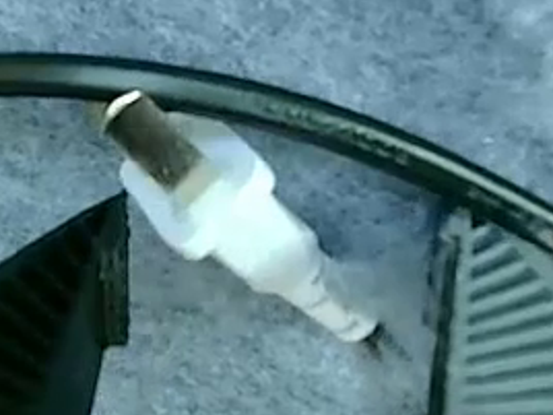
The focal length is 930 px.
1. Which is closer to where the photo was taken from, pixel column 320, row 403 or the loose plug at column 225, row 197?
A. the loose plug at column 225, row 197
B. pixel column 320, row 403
A. the loose plug at column 225, row 197
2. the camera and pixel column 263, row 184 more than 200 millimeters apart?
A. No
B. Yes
A. No
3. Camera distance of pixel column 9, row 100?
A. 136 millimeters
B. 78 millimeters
A. 136 millimeters
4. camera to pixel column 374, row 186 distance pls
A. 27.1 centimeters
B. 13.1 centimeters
B. 13.1 centimeters
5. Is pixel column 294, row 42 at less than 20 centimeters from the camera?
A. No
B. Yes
B. Yes
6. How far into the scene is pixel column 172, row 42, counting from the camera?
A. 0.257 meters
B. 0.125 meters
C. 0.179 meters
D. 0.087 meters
B. 0.125 meters
